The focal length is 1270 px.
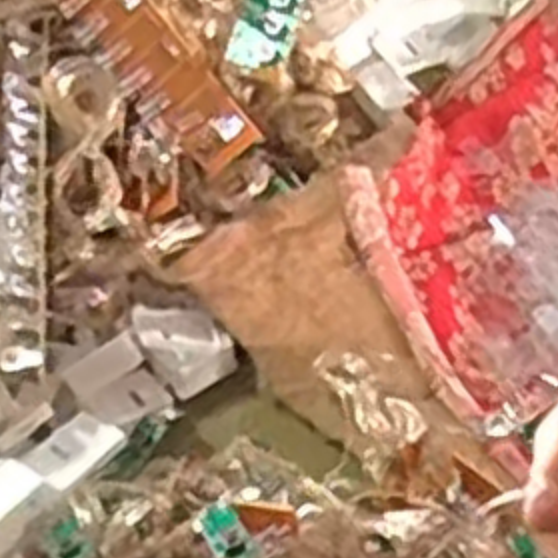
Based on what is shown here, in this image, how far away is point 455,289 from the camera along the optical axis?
44.7 cm

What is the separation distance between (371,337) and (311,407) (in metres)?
0.03

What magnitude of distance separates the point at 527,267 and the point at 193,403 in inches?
5.06

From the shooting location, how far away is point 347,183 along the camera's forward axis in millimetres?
441

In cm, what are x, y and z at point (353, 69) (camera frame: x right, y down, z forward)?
(2.9, -8.2, 50.1)

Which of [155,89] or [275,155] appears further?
[275,155]

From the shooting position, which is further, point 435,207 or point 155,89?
point 435,207

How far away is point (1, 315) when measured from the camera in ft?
1.23

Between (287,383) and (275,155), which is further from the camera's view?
(275,155)

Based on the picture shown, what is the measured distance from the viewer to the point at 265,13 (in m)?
0.44

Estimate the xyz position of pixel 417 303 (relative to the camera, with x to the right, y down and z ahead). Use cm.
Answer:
(4.7, 0.8, 43.3)

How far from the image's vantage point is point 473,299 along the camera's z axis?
445mm

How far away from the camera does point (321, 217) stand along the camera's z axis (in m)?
0.44

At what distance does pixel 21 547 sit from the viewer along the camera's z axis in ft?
1.20

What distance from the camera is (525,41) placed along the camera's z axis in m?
0.50

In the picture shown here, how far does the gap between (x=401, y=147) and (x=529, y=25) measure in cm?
8.3

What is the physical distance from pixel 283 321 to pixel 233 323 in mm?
17

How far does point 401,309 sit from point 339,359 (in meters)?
0.03

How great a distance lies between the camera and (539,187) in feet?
1.56

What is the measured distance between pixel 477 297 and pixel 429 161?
0.190 ft

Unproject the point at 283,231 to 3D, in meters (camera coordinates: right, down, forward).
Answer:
(0.002, -0.016, 0.435)
